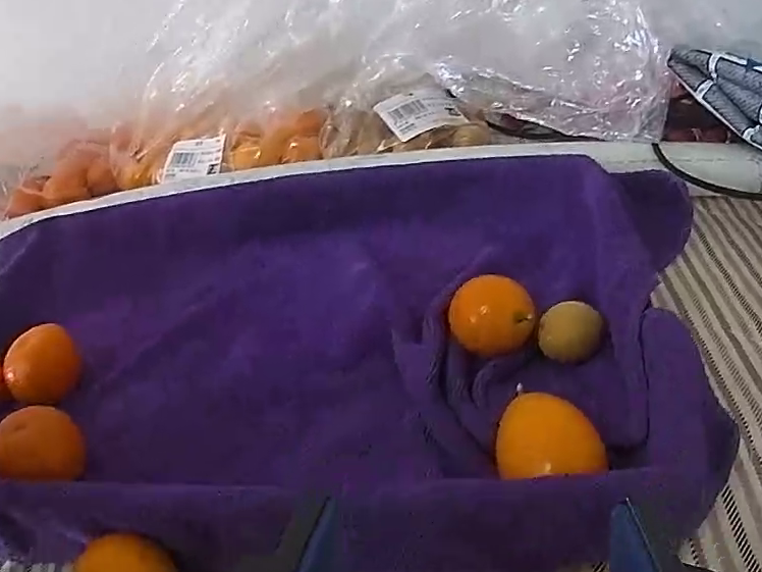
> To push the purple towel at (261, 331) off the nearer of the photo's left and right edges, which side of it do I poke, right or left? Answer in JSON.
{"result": "right"}
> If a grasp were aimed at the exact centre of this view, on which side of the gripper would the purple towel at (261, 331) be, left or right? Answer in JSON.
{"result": "left"}
